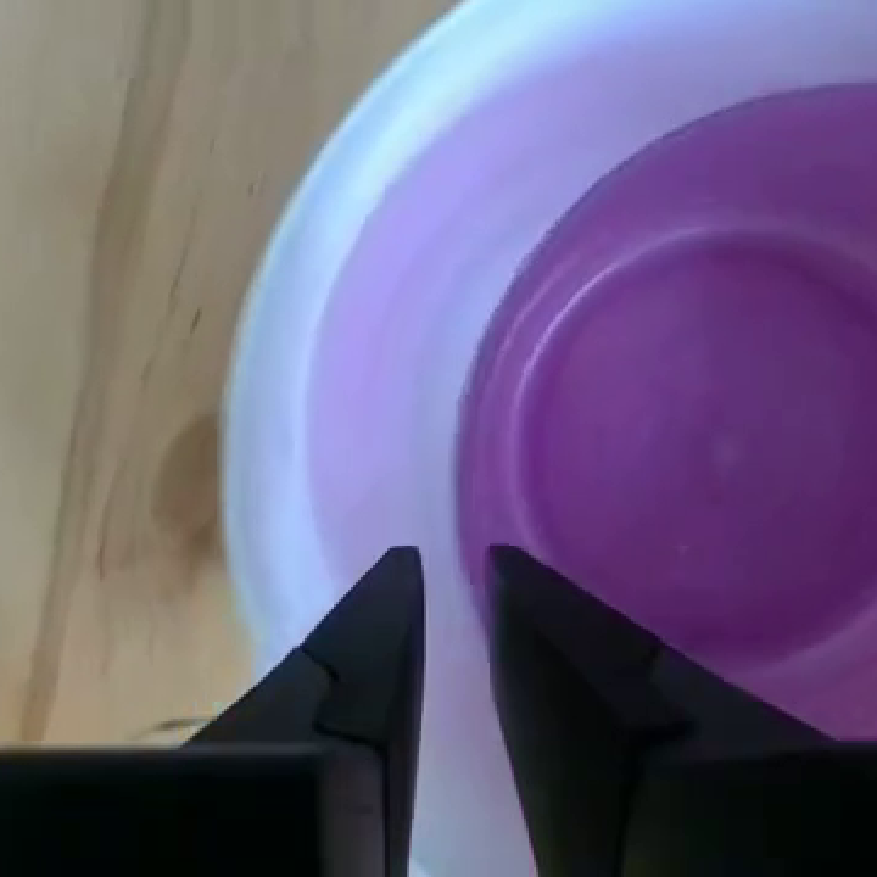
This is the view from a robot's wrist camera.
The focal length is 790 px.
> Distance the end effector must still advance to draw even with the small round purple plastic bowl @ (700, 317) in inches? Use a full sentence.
Ignoring sideways offset, the small round purple plastic bowl is ahead of the fingertips along the gripper's axis by 2.3 inches.
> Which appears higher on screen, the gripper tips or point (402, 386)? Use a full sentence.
In the picture, point (402, 386) appears higher than the gripper tips.
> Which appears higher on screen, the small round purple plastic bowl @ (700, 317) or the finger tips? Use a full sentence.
In the photo, the small round purple plastic bowl @ (700, 317) appears higher than the finger tips.
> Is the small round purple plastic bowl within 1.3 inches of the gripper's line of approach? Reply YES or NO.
NO.
